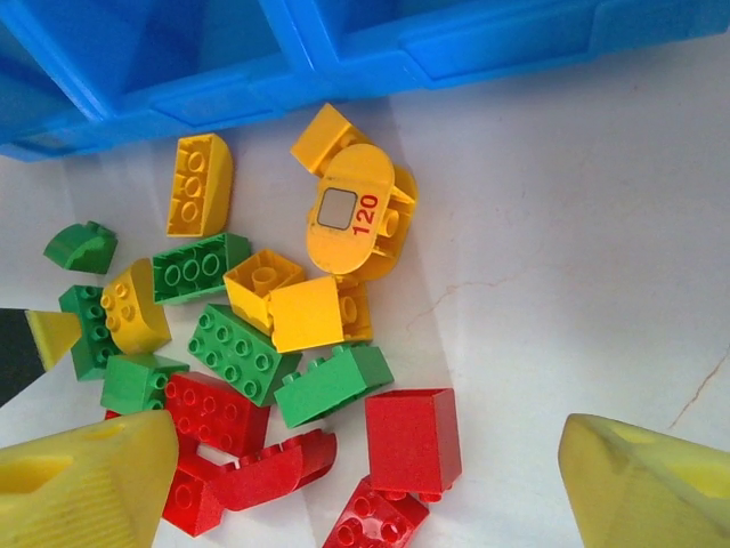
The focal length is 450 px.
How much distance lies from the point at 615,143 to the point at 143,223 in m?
0.303

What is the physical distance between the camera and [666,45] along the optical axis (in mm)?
187

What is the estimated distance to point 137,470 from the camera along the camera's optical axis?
0.080 meters

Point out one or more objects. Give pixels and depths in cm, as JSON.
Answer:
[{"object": "rounded yellow brick", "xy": [350, 211], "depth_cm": 21.0}, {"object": "blue tray", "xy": [479, 46], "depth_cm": 17.9}]

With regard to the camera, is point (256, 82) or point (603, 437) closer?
point (603, 437)

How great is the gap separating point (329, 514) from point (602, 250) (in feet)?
0.607

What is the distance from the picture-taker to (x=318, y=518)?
0.768ft

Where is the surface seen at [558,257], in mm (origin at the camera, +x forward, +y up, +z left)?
(197, 7, -86)

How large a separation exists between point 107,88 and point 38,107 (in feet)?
0.499

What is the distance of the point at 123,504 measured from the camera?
76mm

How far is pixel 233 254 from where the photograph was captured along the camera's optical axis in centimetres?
25.8

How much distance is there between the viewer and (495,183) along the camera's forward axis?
213 millimetres

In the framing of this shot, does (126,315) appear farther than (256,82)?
Yes

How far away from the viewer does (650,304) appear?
179 mm

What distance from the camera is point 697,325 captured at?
0.171 metres

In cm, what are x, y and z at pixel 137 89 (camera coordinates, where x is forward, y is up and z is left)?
(27.5, 11.4, 13.9)

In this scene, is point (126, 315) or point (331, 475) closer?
point (331, 475)

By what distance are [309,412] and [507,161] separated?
150mm
